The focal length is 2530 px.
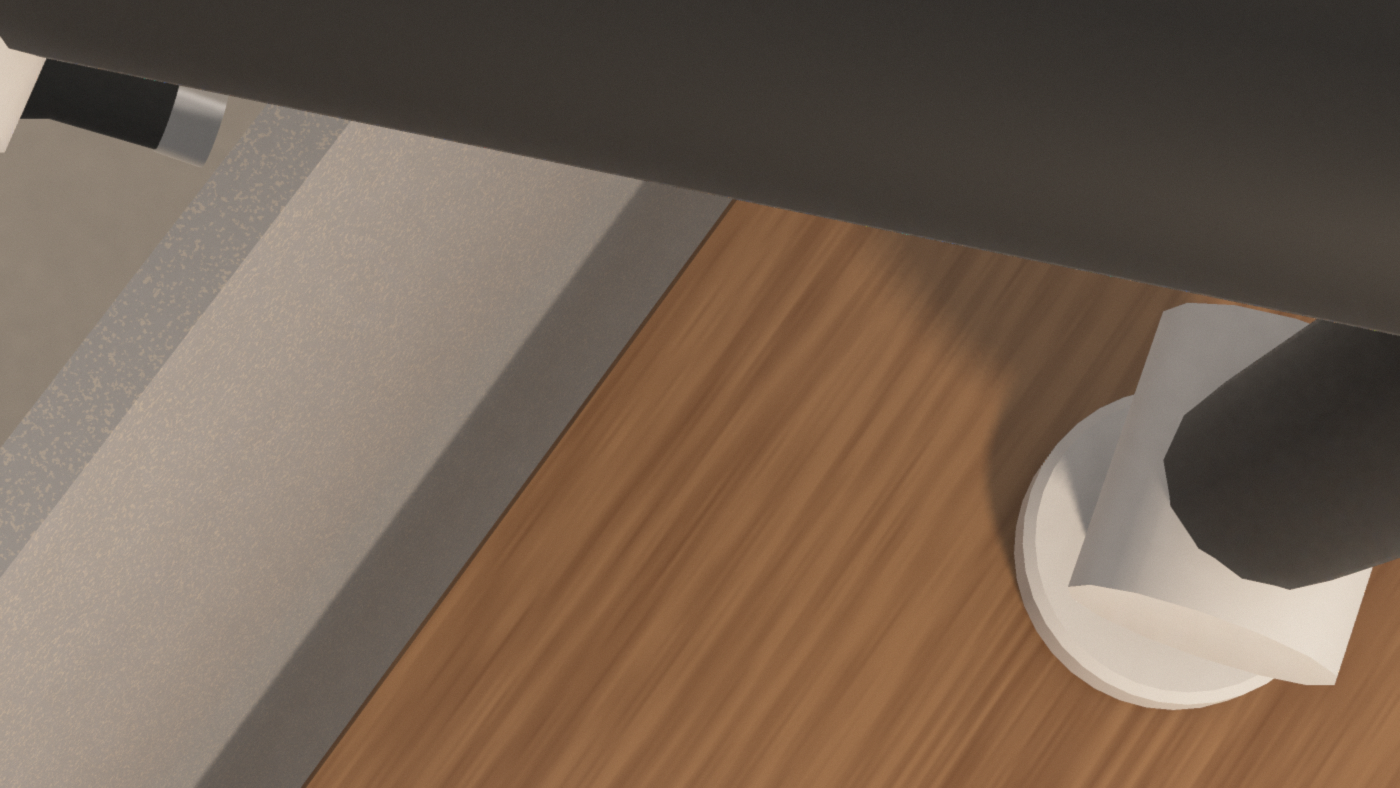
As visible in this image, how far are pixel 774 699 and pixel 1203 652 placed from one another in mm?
179

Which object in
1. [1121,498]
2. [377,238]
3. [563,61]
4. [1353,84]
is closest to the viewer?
[1353,84]

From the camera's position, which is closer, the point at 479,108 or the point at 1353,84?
the point at 1353,84

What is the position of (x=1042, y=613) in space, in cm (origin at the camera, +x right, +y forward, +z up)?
(12.3, 90.8, -7.9)

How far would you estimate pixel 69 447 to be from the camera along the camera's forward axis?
62.4cm

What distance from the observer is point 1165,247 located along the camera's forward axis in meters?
0.46

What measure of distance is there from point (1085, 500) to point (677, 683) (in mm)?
164

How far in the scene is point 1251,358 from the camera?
0.77m

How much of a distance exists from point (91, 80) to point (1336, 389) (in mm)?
453

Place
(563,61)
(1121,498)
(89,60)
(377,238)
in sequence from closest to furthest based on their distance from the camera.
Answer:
(563,61), (89,60), (377,238), (1121,498)

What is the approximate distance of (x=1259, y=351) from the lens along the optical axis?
76.9 cm

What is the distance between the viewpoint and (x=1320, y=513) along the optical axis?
64.8 centimetres

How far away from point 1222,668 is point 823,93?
0.49 m

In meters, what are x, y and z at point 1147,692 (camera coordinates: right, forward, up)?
(0.159, 0.901, -0.106)

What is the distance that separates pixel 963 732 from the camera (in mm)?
932

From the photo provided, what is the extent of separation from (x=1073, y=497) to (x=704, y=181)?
44.8cm

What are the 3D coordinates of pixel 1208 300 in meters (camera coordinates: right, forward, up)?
(0.193, 0.962, 0.036)

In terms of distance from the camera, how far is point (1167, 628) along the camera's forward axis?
31.55 inches

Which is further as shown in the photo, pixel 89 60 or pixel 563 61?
pixel 89 60

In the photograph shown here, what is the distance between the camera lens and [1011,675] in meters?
0.94

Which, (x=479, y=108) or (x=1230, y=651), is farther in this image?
(x=1230, y=651)

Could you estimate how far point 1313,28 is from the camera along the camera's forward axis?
43.9 centimetres

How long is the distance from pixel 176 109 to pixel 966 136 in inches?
18.56
